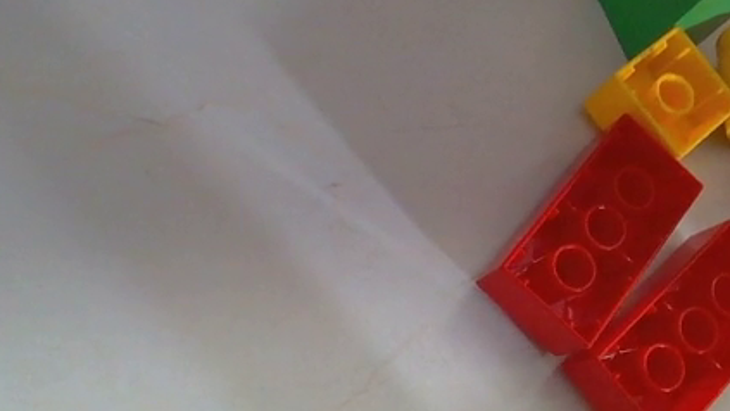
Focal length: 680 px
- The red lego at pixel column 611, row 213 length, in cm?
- Probably 6.6 centimetres.
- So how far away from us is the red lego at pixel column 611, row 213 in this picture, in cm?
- The depth is 18.8 centimetres.
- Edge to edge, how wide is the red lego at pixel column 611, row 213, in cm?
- Around 3.2 centimetres, I'd say.
